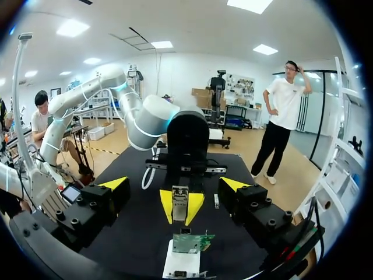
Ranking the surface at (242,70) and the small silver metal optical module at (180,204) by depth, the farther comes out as the surface at (242,70).
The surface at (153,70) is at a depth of 3.65 m.
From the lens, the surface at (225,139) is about 2.78 m away.
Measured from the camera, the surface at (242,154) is 2.13 m away.
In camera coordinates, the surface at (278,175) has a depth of 1.42 m.
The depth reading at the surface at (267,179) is 1.38 m.
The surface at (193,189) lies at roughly 0.16 m from the camera.
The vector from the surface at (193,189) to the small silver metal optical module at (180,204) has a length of 0.06 m.
